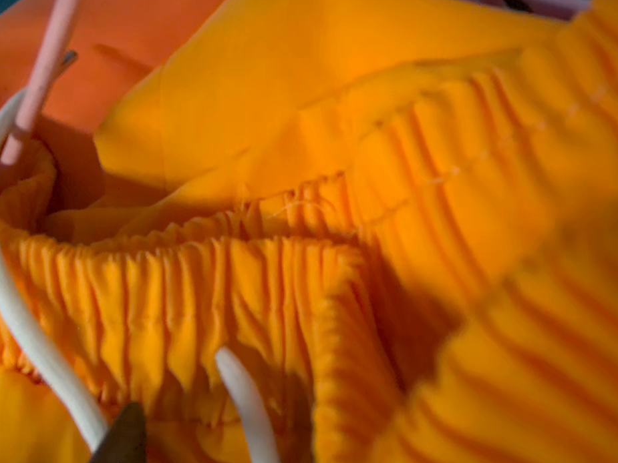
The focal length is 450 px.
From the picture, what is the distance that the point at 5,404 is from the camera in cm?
10.7

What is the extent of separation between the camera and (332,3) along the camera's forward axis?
0.110 metres

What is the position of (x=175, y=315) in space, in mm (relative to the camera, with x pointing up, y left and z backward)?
(-19, 34, -110)

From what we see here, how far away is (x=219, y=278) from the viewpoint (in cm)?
11.1

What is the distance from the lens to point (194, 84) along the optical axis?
0.122 metres

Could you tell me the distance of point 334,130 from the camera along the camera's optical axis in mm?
115

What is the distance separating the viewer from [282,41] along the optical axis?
11.5cm

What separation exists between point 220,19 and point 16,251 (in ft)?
0.268

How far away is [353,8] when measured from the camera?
10.8 centimetres

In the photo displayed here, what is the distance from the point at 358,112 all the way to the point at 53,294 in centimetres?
8.8

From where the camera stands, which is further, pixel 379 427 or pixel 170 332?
pixel 170 332

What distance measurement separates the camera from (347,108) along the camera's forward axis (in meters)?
0.112

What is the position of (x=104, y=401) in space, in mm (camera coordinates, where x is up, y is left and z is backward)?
(-40, 52, -110)

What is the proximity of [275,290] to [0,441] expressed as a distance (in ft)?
0.248

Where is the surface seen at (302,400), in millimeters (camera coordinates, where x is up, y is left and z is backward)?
(-37, 3, -115)

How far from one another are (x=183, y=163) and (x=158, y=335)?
0.153ft

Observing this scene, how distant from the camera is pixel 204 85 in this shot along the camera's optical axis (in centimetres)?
12.2

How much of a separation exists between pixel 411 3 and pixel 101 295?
0.097 m
